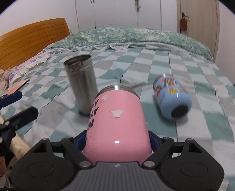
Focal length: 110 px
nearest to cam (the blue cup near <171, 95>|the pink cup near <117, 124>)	The pink cup.
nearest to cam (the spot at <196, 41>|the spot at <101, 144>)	The spot at <101, 144>.
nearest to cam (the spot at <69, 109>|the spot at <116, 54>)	The spot at <69, 109>.
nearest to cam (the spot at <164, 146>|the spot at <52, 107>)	The spot at <164, 146>.
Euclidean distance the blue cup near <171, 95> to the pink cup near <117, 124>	16.4 cm.
